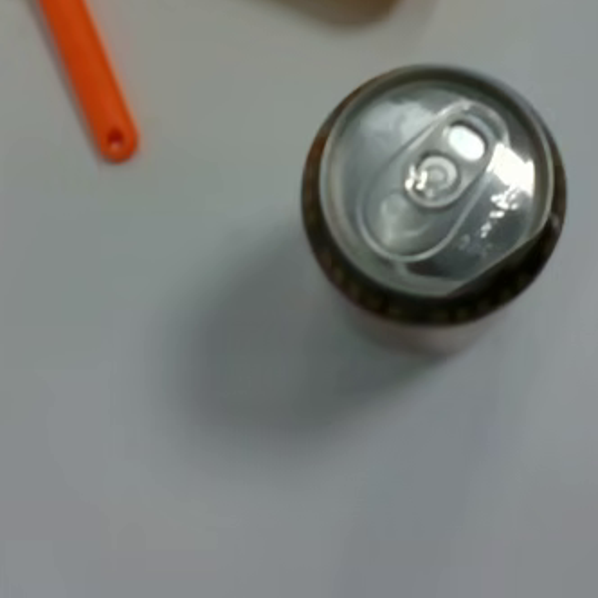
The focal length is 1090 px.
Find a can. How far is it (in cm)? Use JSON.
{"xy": [433, 173], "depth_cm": 25.0}
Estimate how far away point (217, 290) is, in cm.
35.8
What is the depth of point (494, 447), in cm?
33.8
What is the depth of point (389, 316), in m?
0.247
